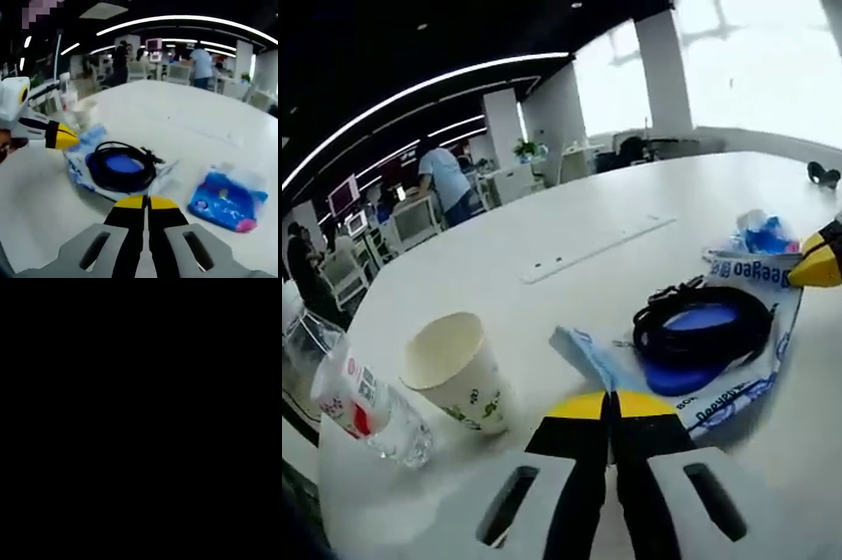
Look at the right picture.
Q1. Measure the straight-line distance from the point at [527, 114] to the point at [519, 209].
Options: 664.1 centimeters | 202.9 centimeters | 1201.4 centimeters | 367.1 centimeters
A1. 664.1 centimeters

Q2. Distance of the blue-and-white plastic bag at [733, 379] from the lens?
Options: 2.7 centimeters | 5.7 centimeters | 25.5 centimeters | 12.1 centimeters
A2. 12.1 centimeters

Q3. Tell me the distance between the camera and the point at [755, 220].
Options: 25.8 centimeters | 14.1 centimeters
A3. 25.8 centimeters

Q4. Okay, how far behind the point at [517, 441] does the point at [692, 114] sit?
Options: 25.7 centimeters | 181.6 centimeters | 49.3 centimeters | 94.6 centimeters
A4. 181.6 centimeters

